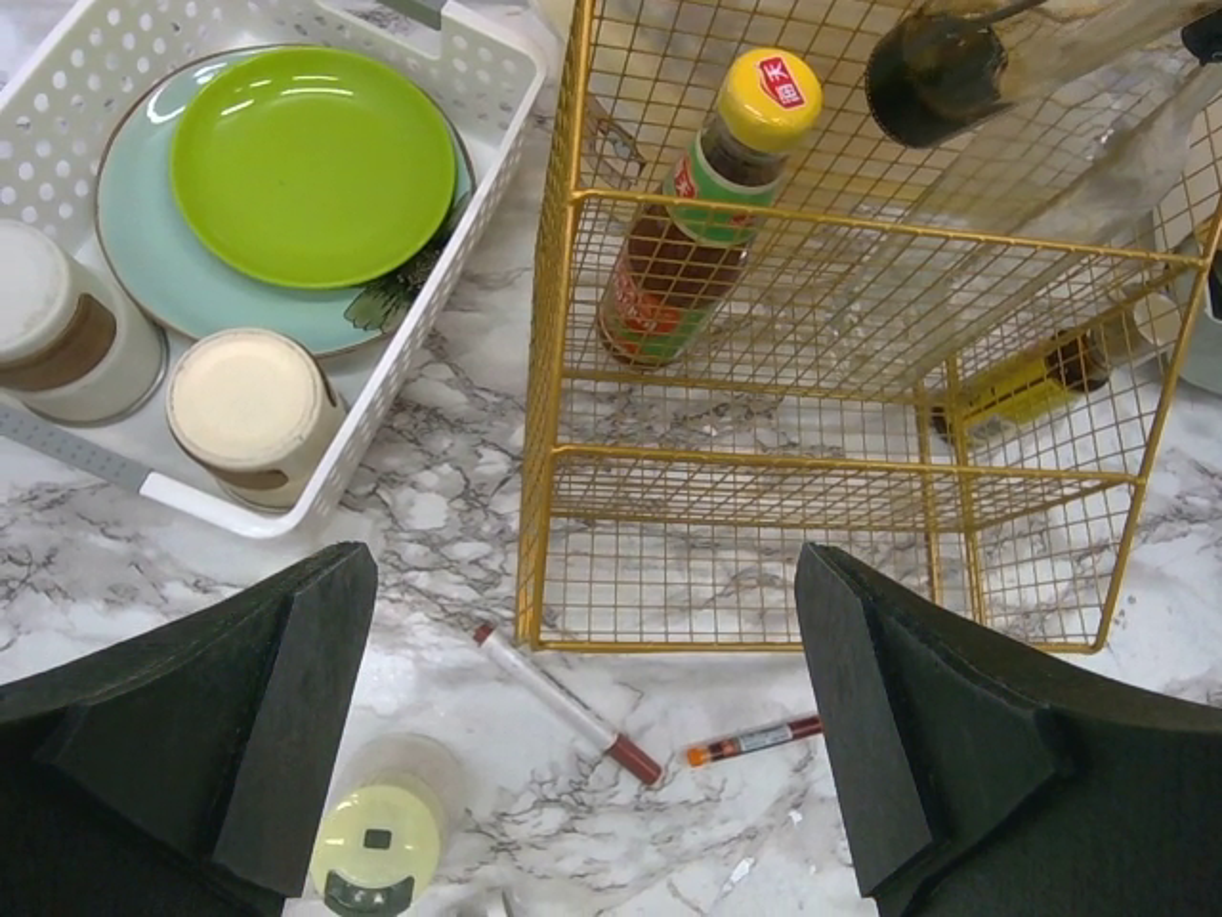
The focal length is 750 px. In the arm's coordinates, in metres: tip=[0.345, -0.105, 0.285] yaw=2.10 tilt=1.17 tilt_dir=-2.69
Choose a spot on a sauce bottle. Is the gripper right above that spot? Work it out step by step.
Sauce bottle: at (680, 262)
Going straight down, the gripper lands at: (529, 624)
Offset right in the picture ≈ 0.053 m
Offset up in the picture ≈ 0.139 m
Picture right, in the arm's axes = (cos(yaw), sin(yaw)) = (cos(2.10), sin(2.10)) = (-0.505, 0.863)
Picture up, in the arm's axes = (-sin(yaw), cos(yaw)) = (-0.863, -0.505)
Move = offset right × picture right + offset up × picture up = 0.053 × (-0.505, 0.863) + 0.139 × (-0.863, -0.505) = (-0.147, -0.024) m
Target = tip + move = (0.345, -0.105) + (-0.147, -0.024) = (0.198, -0.129) m
Length of the move = √((-0.147)² + (-0.024)²) = 0.149 m
Lined up (within 0.02 m)? 0.149 ≥ 0.02, so no
